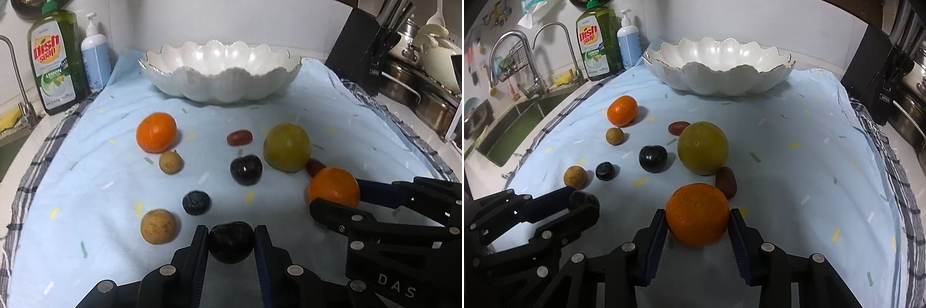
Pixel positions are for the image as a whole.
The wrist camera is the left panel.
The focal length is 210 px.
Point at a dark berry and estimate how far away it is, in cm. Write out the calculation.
Pixel: (196, 202)
Opposite edges: (184, 209), (209, 196)
Size in pixels = √((209 - 184)² + (209 - 196)²) = 28 px
Physical size ≈ 2.3 cm
Distance from the camera = focal length × physical size / size in pixels = 210 × 2.3 / 28 = 17.2 cm
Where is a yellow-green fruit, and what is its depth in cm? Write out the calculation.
Pixel: (287, 147)
Opposite edges: (263, 142), (311, 153)
Size in pixels = √((311 - 263)² + (153 - 142)²) = 49 px
Physical size ≈ 4.7 cm
Distance from the camera = focal length × physical size / size in pixels = 210 × 4.7 / 49 = 20.1 cm
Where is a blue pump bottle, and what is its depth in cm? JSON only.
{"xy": [96, 55], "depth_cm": 30.4}
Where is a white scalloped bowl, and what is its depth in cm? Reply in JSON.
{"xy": [223, 72], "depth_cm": 22.6}
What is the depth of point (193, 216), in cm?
16.2
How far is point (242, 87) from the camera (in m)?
0.254
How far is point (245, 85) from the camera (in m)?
0.252
